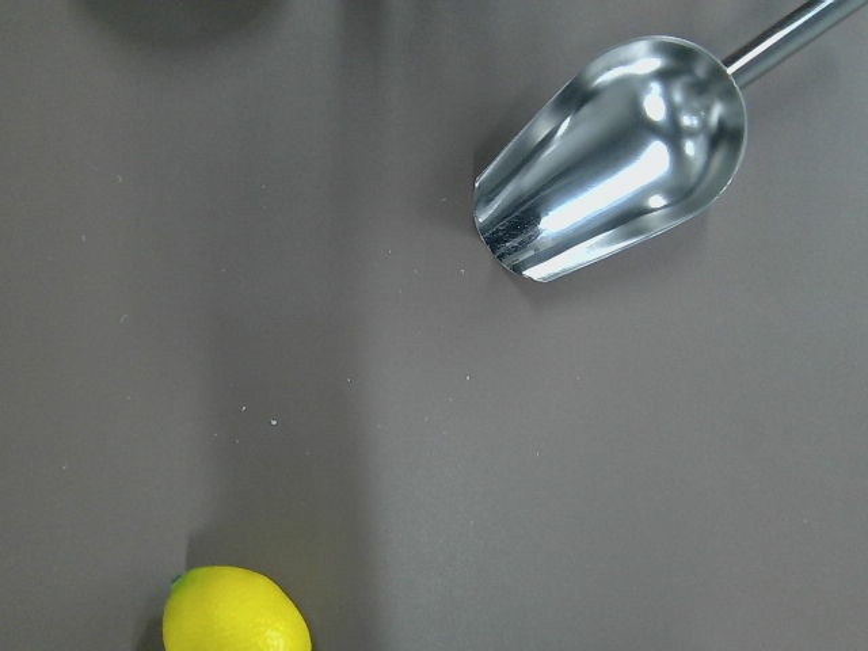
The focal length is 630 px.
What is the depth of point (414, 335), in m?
0.371
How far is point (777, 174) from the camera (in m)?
0.364
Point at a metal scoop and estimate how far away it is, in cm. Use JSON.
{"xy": [638, 143], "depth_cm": 33.8}
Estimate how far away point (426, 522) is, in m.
0.377
